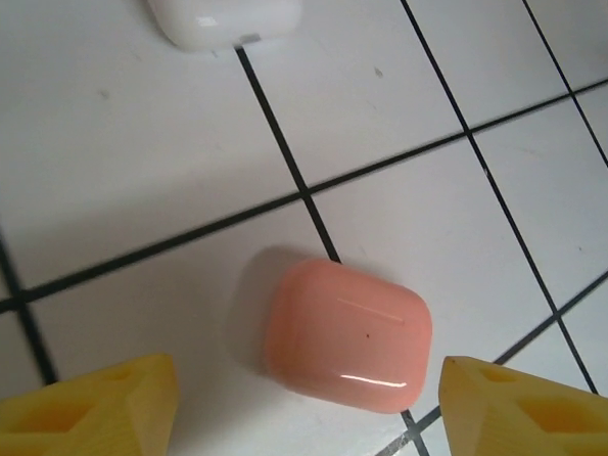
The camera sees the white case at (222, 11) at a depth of 5.8 inches.
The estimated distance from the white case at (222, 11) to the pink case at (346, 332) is 4.8 inches.
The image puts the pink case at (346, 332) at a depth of 5.1 inches.
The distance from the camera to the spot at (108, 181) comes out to 5.2 inches.
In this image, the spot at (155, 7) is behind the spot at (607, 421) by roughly 3.1 inches.
